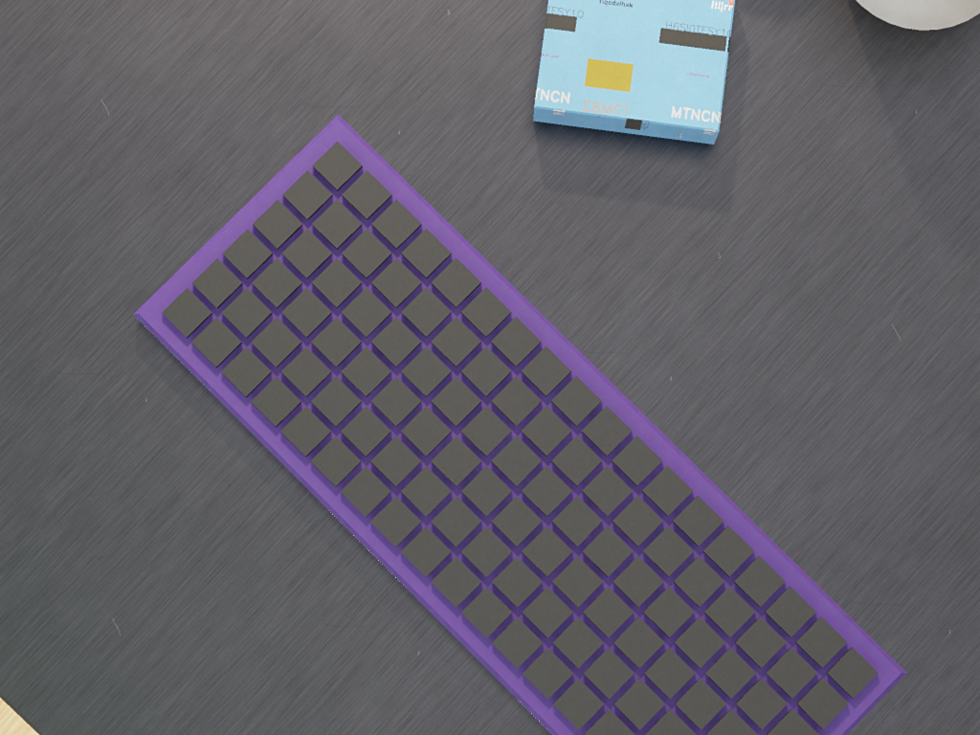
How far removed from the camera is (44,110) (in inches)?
45.18

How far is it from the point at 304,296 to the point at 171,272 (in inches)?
2.59

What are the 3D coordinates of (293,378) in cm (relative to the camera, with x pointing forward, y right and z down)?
(111.5, -8.8, 0.5)

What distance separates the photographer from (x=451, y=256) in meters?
1.125

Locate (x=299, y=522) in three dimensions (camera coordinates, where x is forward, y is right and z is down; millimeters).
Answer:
(1123, -86, 70)

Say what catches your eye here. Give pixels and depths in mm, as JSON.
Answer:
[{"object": "keyboard", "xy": [502, 468], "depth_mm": 1109}]

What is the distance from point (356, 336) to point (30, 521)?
0.169 m

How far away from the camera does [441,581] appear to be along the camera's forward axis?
3.618 feet

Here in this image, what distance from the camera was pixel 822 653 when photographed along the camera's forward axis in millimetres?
1099

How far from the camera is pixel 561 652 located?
1102 millimetres

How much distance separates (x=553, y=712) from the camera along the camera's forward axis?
1.098 meters

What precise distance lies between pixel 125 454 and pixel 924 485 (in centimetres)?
36.2

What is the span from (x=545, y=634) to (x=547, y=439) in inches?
3.39

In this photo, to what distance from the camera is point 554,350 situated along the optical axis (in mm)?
1119

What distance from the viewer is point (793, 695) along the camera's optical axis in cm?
109.7
